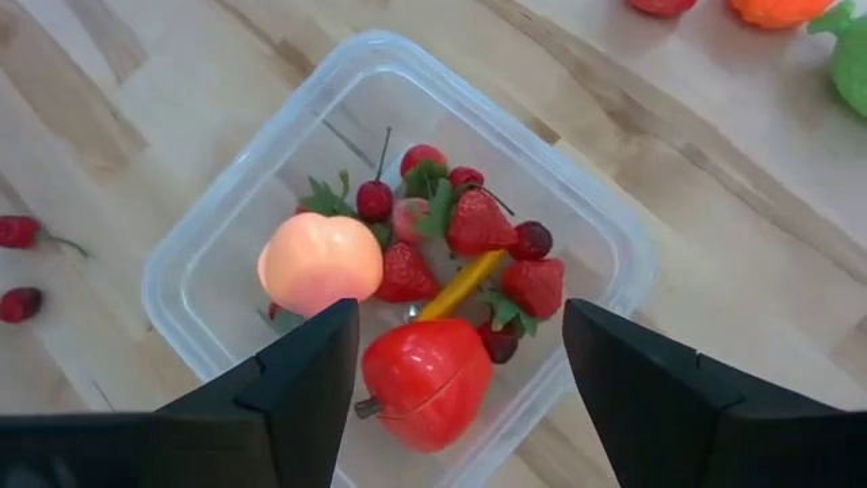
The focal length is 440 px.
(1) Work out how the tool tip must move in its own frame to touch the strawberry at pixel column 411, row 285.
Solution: It's 2.1 centimeters left, 4.2 centimeters down and 10.5 centimeters forward.
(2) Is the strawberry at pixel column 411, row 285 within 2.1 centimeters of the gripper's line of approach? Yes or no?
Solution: no
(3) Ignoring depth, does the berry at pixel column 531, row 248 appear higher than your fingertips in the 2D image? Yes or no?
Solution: Yes.
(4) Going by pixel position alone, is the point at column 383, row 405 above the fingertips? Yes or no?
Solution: No.
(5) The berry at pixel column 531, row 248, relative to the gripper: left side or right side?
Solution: Right, as far as I can tell.
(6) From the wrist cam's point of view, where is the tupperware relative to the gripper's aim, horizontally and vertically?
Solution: Correction is 4.4 centimeters left and 5.0 centimeters up.
